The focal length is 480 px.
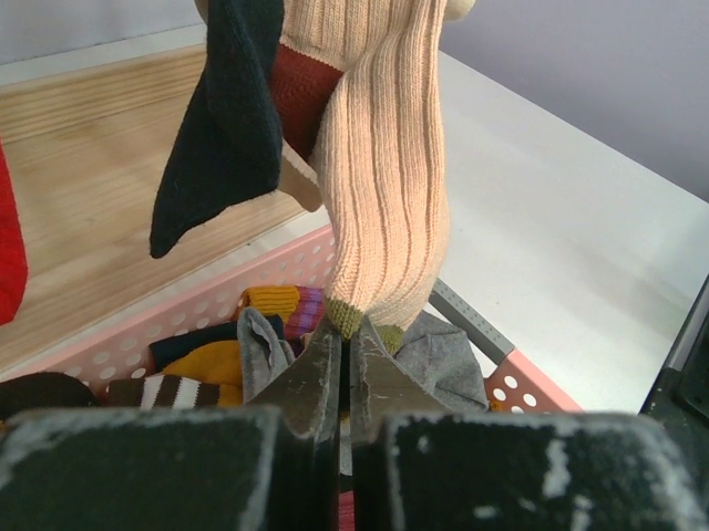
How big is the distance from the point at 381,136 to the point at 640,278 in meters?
0.43

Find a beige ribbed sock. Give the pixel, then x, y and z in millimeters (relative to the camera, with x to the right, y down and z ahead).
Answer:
[384,187], at (10, -25, 151)

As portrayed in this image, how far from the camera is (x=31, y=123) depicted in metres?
0.43

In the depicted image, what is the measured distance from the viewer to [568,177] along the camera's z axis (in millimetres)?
585

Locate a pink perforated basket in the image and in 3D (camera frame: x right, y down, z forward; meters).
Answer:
[157, 332], at (-0.113, 0.038, 0.271)

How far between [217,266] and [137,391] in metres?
0.16

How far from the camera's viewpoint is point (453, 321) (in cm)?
30.6

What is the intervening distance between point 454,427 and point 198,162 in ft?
0.49

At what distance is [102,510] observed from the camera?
3.0 centimetres

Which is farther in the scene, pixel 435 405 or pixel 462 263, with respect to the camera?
pixel 462 263

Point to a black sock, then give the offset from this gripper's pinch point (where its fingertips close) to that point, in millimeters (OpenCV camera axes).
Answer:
(224, 122), offset (-37, -62, -5)

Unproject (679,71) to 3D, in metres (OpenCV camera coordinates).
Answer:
(0.415, -0.248, 0.605)

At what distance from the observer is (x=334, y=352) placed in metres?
0.11

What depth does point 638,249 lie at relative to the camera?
0.52 m

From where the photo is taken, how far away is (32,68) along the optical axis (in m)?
0.53

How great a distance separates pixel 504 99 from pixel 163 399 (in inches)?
24.70

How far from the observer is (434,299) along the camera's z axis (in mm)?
312

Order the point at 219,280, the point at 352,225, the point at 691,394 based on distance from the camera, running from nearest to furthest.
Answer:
the point at 352,225, the point at 219,280, the point at 691,394

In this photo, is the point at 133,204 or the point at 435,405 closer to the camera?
the point at 435,405

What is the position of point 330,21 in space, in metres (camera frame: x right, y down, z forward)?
(-0.010, -0.098, 0.190)
